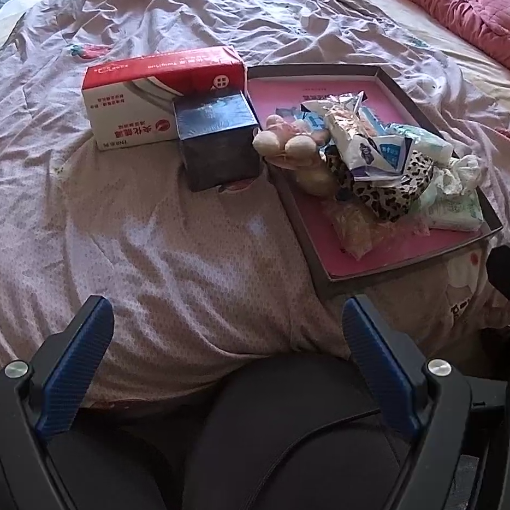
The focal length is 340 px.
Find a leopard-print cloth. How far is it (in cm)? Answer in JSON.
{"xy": [390, 202], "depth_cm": 24.3}
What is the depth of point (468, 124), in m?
0.410
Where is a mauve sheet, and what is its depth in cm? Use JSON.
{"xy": [35, 221], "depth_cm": 29.6}
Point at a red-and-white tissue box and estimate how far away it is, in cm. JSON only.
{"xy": [129, 96], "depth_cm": 32.8}
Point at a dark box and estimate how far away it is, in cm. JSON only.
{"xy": [217, 128], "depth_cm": 30.2}
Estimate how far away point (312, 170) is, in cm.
27.9
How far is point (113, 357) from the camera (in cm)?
23.4
